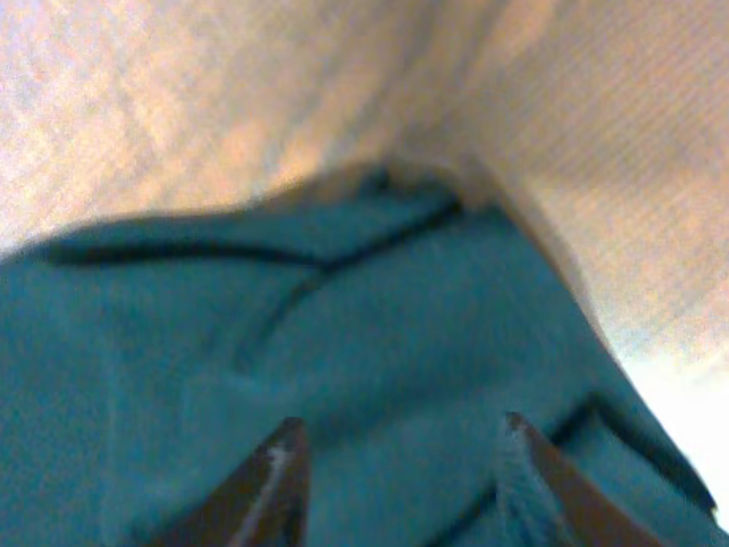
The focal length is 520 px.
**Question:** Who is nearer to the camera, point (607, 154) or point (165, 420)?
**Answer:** point (607, 154)

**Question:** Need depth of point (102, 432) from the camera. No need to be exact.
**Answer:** 270 mm

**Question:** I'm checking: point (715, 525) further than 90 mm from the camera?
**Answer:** yes

